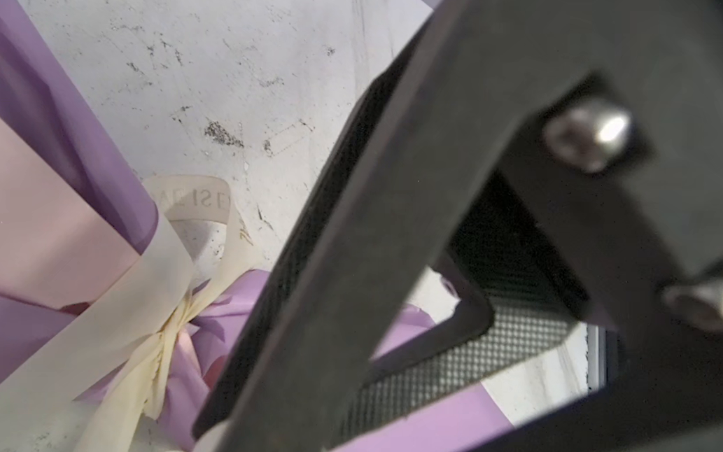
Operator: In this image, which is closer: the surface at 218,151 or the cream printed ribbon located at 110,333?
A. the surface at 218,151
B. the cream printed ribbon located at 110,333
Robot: B
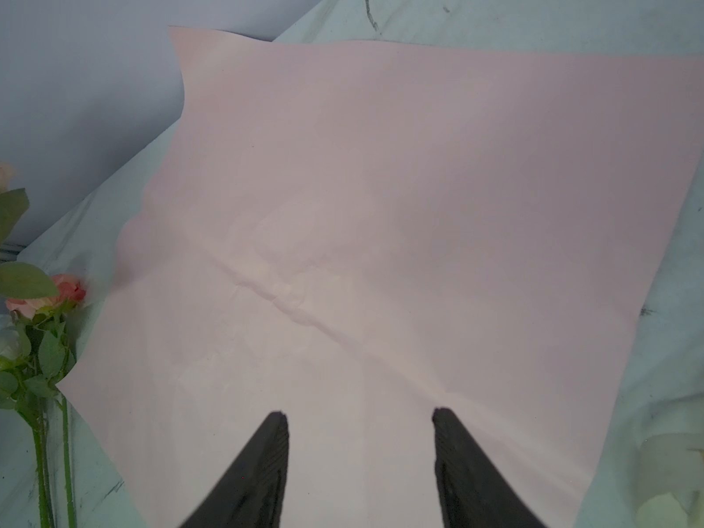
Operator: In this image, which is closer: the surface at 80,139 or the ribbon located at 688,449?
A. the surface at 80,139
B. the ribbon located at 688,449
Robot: B
